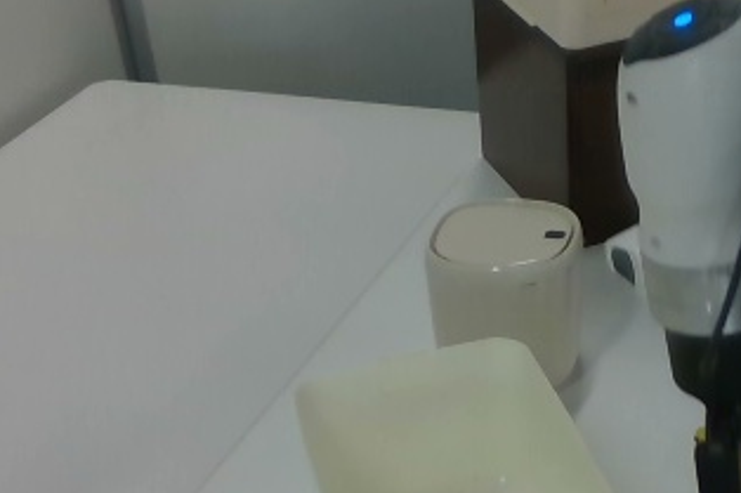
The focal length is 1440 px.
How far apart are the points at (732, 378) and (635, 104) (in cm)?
18.6
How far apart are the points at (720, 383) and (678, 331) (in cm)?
4.1
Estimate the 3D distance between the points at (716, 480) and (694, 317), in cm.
10.7
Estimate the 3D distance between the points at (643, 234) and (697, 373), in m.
0.096
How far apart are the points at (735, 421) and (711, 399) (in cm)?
2.0
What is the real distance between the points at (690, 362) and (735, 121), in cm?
16.3
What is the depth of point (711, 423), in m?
0.900
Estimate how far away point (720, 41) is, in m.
0.756
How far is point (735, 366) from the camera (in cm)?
87.1
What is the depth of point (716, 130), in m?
0.775
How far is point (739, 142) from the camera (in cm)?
78.3
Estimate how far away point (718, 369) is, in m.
0.874
